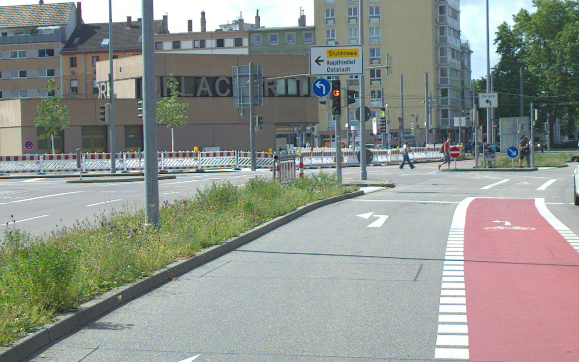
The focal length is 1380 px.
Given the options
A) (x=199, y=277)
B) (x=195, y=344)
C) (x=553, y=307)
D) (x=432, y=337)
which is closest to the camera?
(x=195, y=344)

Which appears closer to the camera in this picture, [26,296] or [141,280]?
[26,296]

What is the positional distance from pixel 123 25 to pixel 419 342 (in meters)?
53.5

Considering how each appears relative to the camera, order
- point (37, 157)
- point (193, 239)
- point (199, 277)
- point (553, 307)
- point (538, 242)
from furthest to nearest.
point (37, 157)
point (538, 242)
point (193, 239)
point (199, 277)
point (553, 307)

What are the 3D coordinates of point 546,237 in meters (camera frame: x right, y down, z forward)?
(4.15, 0.91, 22.48)

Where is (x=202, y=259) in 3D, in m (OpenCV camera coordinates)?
(-1.07, 0.96, 17.00)

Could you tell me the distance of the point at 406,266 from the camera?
17.3 m

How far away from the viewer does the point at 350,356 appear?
10.1 metres

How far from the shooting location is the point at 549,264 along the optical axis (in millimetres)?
17808

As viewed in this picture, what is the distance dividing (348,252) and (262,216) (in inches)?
212

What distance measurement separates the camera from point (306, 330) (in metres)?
11.4

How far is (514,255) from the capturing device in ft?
62.7

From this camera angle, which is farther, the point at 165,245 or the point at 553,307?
the point at 165,245

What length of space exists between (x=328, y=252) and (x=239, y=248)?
1.25 metres

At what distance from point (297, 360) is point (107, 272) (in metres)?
3.94

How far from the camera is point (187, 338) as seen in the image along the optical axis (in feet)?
36.0

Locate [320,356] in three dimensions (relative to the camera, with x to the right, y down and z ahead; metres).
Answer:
(0.23, 1.27, 10.10)

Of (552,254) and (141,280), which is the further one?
(552,254)

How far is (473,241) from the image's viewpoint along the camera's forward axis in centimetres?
2159

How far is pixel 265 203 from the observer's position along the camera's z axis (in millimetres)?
25922

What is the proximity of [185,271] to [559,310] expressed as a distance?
4612 millimetres

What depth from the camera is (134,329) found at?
1146 cm

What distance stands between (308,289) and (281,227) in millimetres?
8963
